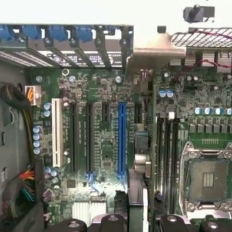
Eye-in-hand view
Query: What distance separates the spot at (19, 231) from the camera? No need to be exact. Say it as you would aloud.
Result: Two hundred twenty-five millimetres
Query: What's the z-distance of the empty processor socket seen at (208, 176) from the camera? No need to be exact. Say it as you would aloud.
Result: Two hundred ninety-seven millimetres
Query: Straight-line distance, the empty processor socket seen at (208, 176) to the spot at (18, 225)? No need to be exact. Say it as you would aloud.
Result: Two hundred thirty-two millimetres
